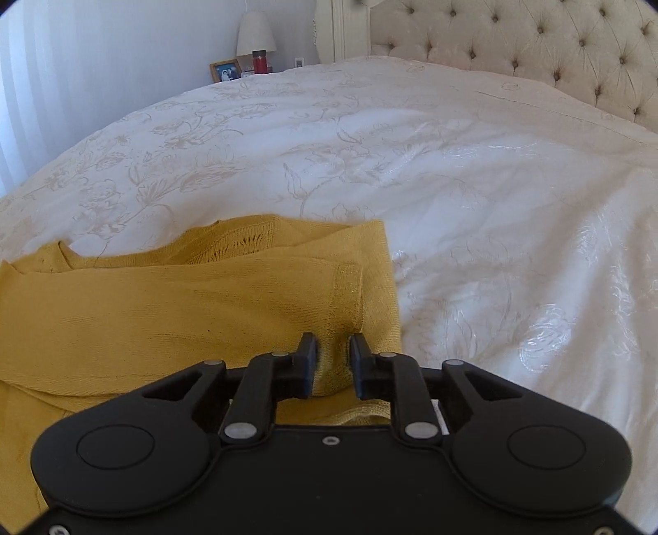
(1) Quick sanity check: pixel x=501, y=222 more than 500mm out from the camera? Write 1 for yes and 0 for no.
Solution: 0
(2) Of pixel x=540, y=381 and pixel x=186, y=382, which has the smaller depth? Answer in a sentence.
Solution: Between pixel x=540, y=381 and pixel x=186, y=382, the one closer to the camera is pixel x=186, y=382.
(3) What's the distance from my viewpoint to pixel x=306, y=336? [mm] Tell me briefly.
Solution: In this image, the depth of pixel x=306, y=336 is roughly 124mm.
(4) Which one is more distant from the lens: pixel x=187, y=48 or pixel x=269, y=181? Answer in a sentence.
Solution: Of the two, pixel x=187, y=48 and pixel x=269, y=181, the farther is pixel x=187, y=48.
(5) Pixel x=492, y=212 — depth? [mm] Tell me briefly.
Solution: The depth at pixel x=492, y=212 is 244mm.
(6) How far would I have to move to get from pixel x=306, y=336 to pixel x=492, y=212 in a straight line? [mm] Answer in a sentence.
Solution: The segment joining pixel x=306, y=336 and pixel x=492, y=212 has a length of 209mm.
